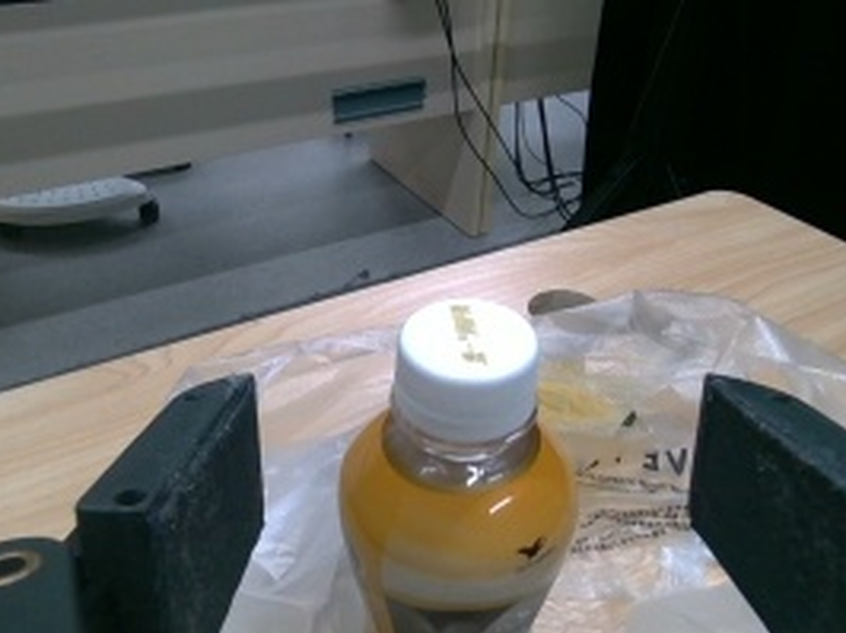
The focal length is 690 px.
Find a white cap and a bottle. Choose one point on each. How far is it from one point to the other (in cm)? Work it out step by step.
White cap: pixel (465, 367), depth ≈ 13.5 cm
Bottle: pixel (456, 488), depth ≈ 14.7 cm
Offset in the image plane ≈ 2.5 cm
Depth offset = 14.7 - 13.5 = 1.2 cm
Distance = √(offset in the image plane² + depth offset²) = √(2.5² + 1.2²) = 2.8 cm
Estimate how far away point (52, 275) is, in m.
1.584
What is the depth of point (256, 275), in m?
1.594
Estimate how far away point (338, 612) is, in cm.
18.9
